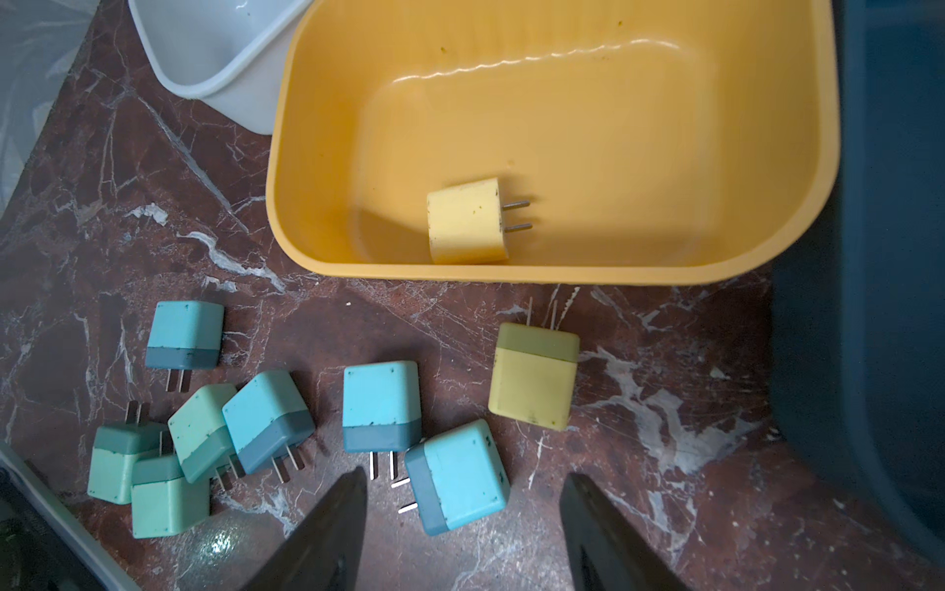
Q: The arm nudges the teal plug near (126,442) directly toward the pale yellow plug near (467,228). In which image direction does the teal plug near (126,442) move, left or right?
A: right
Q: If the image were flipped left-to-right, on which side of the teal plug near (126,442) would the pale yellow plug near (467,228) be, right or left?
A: left
